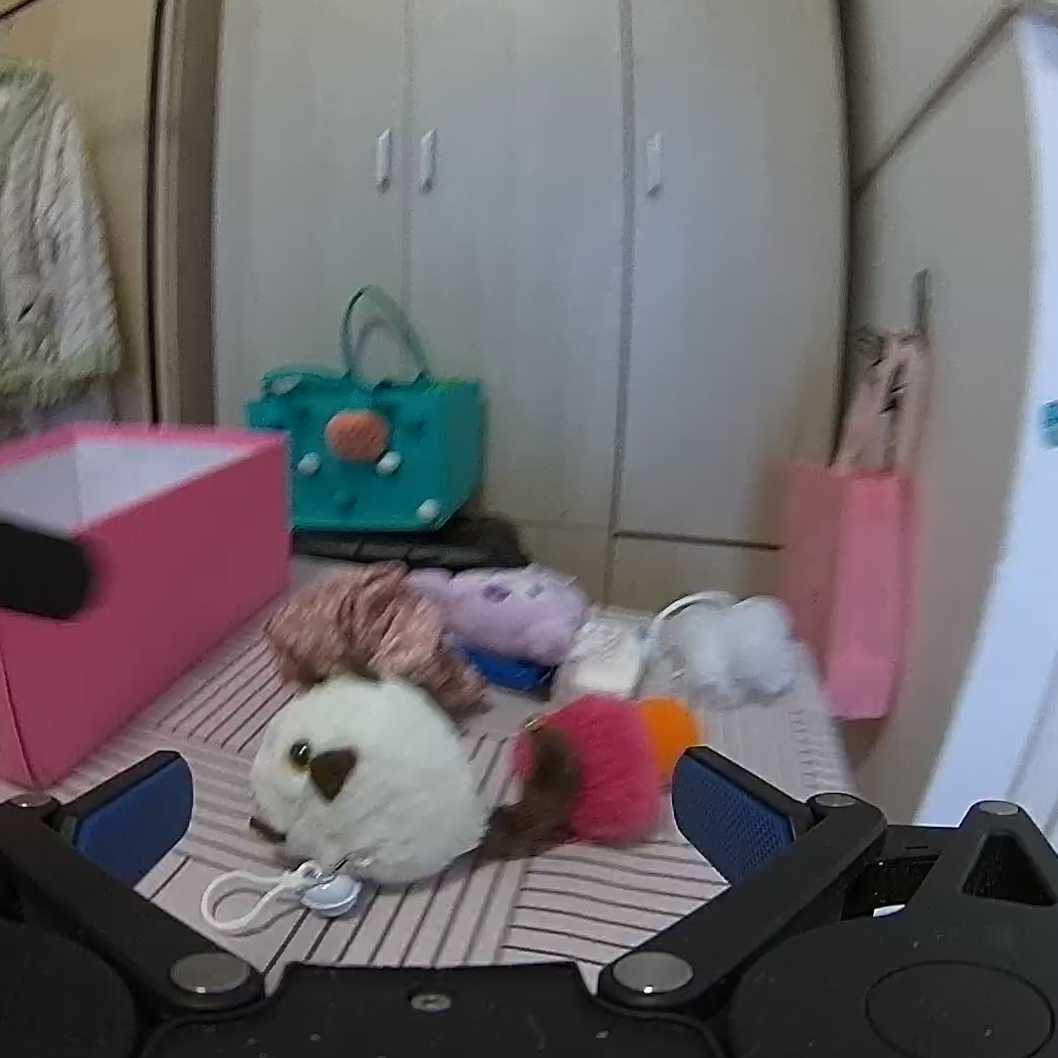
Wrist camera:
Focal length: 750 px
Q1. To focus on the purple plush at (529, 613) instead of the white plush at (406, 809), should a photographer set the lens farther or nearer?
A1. Farther.

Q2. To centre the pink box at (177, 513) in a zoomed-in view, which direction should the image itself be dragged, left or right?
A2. Right.

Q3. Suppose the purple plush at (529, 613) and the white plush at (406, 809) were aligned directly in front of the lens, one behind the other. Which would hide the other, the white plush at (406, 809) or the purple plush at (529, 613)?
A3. The white plush.

